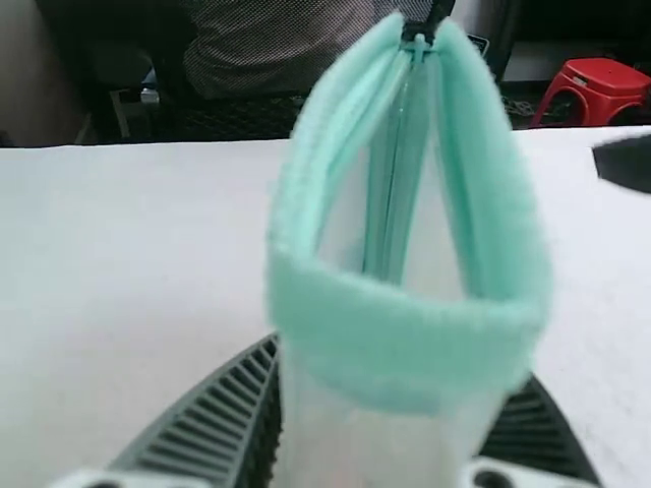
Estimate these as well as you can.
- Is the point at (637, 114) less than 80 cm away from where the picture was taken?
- no
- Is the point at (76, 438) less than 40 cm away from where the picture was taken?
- yes
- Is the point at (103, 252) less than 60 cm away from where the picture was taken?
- yes
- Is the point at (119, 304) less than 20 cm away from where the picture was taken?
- no
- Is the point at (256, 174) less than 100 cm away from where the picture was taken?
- yes
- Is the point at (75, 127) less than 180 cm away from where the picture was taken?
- yes
